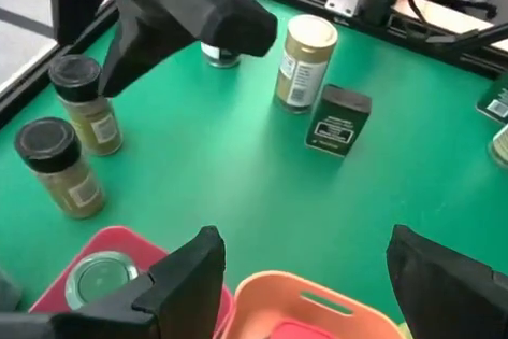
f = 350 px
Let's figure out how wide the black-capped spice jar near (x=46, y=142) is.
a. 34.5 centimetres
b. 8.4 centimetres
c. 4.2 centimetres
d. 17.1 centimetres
c. 4.2 centimetres
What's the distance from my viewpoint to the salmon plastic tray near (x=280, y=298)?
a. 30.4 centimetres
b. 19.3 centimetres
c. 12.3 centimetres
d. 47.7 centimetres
a. 30.4 centimetres
